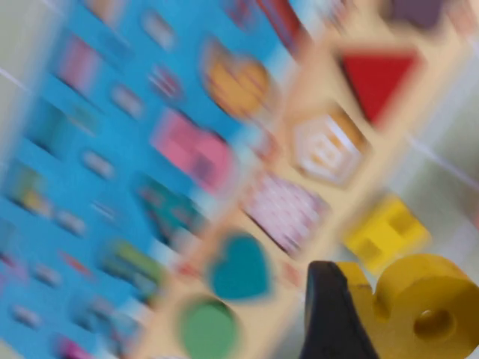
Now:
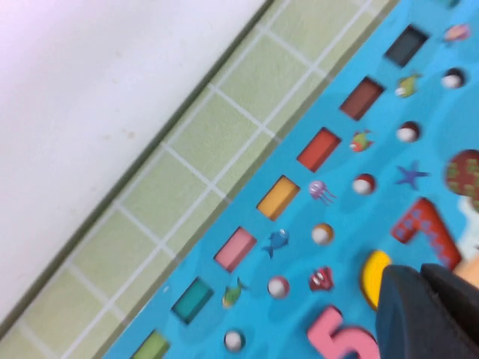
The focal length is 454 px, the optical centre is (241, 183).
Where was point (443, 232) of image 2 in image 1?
[295, 25]
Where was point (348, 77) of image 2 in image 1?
out of view
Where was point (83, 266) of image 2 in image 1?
out of view
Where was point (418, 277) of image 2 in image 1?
on the gripper
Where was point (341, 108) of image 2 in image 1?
out of view
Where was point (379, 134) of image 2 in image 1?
out of view
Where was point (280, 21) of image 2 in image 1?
out of view
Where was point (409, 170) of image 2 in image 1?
out of view
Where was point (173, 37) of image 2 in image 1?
out of view
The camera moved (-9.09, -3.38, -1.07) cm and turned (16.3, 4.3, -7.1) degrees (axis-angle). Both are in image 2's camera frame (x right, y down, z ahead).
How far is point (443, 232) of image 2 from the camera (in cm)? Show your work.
In image 1: (295, 25)
Lens distortion: small
With the camera's turn undone = (295, 25) rotated by (-16.3, -4.3, 7.1) degrees = (269, 166)
Disparity in x = 269 - 443 = -174 px
Pixels from centre = 269 - 241 = 28 px
Depth = (focal length * move right - pixels from centre * move ahead) / disparity = (454 * (-9.09) - 28 * (-1.07)) / (-174) = (-4126.86 - (-29.96)) / (-174) = -4096.9 / (-174) = 23.5 cm
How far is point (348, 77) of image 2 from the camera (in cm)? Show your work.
In image 1: out of view, so can't triangulate
Depth ≈ 25.9 cm
